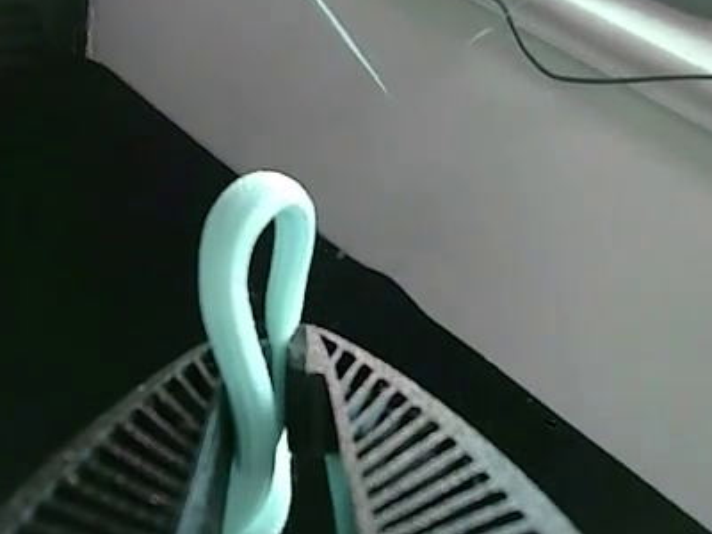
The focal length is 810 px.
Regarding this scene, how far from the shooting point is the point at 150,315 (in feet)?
1.730

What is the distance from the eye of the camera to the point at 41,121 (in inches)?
25.78

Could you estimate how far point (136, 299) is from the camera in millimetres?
534

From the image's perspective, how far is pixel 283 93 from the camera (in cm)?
53.7

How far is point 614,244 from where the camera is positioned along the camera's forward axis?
0.437 meters

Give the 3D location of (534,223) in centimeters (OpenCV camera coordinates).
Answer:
(10.1, -2.5, 46.2)

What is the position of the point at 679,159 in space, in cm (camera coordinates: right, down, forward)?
(15.3, -5.1, 39.0)

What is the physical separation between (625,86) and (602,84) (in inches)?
1.48

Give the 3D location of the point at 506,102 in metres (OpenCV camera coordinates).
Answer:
(0.080, -0.088, 0.430)

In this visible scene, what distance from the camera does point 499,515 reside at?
9.3 centimetres

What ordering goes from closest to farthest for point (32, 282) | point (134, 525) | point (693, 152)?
point (134, 525), point (693, 152), point (32, 282)

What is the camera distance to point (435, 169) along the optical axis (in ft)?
1.596

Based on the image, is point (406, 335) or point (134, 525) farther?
point (406, 335)

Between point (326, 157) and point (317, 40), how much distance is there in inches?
3.18

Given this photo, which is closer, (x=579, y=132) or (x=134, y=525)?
(x=134, y=525)

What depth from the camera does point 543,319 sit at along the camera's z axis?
494 millimetres

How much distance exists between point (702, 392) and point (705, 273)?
0.253 feet

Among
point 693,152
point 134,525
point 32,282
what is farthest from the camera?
point 32,282

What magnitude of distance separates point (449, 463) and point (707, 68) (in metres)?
0.303

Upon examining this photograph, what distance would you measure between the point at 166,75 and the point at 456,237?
0.884 ft

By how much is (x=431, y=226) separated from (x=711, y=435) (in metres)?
0.195

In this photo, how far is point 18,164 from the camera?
611 millimetres
